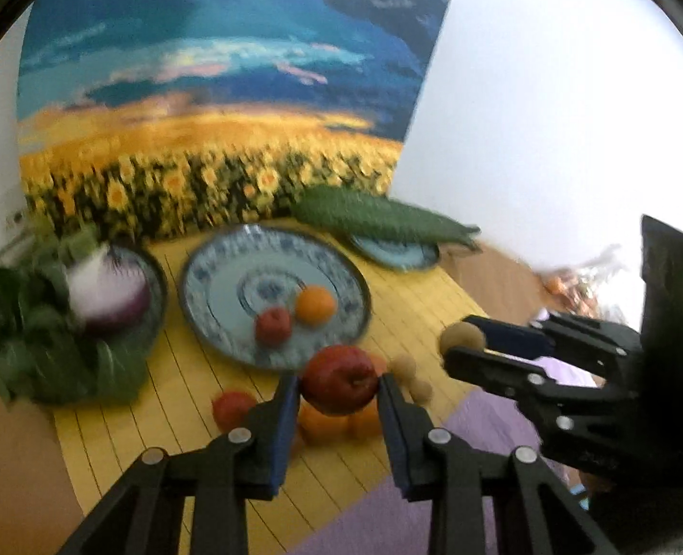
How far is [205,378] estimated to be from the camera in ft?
0.628

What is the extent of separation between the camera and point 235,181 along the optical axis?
0.302 meters

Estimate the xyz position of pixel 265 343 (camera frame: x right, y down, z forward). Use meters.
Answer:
(-0.058, 0.050, 0.214)

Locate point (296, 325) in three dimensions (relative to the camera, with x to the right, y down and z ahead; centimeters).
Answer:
(-3.9, 4.1, 24.8)

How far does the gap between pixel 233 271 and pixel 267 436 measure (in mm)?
218

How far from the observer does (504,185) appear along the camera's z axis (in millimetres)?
461

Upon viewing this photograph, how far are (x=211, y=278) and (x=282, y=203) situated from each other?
152mm

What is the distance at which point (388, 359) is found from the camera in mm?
258

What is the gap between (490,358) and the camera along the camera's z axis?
0.123m

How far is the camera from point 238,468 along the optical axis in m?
0.063

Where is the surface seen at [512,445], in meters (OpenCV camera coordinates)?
(0.166, 0.155, 0.211)

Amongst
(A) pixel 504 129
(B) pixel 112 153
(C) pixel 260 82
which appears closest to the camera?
(B) pixel 112 153

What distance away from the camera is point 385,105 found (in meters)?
0.354

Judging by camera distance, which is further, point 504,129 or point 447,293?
point 504,129

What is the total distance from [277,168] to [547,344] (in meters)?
0.318

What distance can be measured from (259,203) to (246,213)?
20 millimetres

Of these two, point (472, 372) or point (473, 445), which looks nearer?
point (472, 372)

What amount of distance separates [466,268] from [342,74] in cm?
33.6

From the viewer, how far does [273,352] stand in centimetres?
21.7

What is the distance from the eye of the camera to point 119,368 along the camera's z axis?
0.142 m

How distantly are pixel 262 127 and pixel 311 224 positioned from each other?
0.405 ft

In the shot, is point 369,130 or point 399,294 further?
point 369,130

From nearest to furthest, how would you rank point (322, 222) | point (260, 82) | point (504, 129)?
point (260, 82) → point (322, 222) → point (504, 129)
